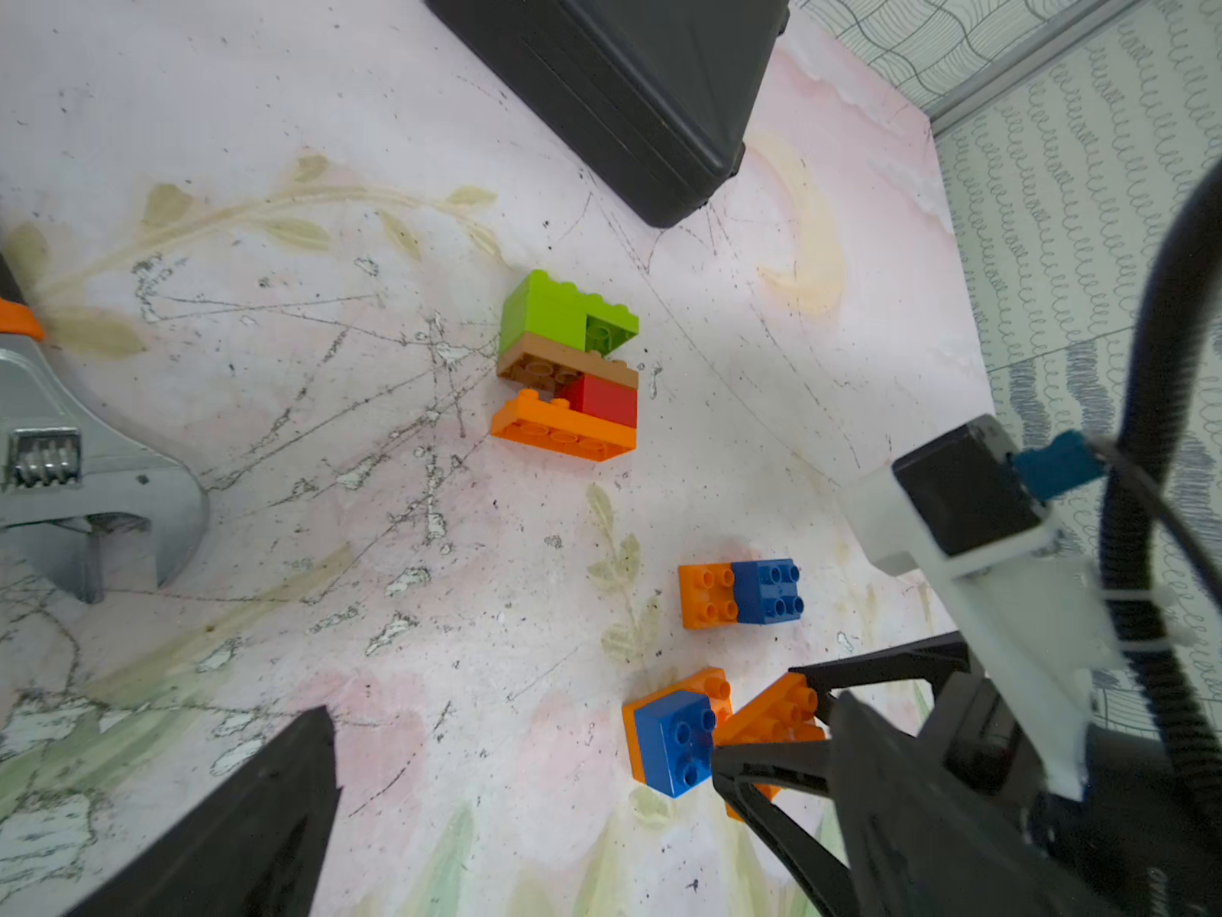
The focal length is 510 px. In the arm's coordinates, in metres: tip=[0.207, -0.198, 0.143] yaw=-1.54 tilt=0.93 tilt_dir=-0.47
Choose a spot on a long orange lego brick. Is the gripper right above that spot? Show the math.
Long orange lego brick: pixel (538, 425)
Where the gripper would land: (403, 677)
Gap right in the picture ≈ 0.039 m
Gap up in the picture ≈ 0.096 m
Picture right, in the arm's axes = (cos(yaw), sin(yaw)) = (cos(-1.54), sin(-1.54)) = (0.031, -1.000)
Picture up, in the arm's axes = (-sin(yaw), cos(yaw)) = (1.000, 0.031)
Move = gap right * picture right + gap up * picture up = 0.039 * (0.031, -1.000) + 0.096 * (1.000, 0.031) = (0.097, -0.036) m
New position = tip + move = (0.207, -0.198) + (0.097, -0.036) = (0.304, -0.234) m
Length of the move = sqrt(0.097^2 + (-0.036)^2) = 0.103 m
Lined up (within 0.02 m)? 0.103 >= 0.02, so no
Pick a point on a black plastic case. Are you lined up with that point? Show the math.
Black plastic case: pixel (639, 78)
Where the gripper would land: (403, 677)
Gap right in the picture ≈ 0.072 m
Gap up in the picture ≈ 0.266 m
Picture right, in the arm's axes = (cos(yaw), sin(yaw)) = (cos(-1.54), sin(-1.54)) = (0.031, -1.000)
Picture up, in the arm's axes = (-sin(yaw), cos(yaw)) = (1.000, 0.031)
Move = gap right * picture right + gap up * picture up = 0.072 * (0.031, -1.000) + 0.266 * (1.000, 0.031) = (0.268, -0.064) m
New position = tip + move = (0.207, -0.198) + (0.268, -0.064) = (0.475, -0.262) m
Length of the move = sqrt(0.268^2 + (-0.064)^2) = 0.276 m
Lined up (within 0.02 m)? 0.276 >= 0.02, so no
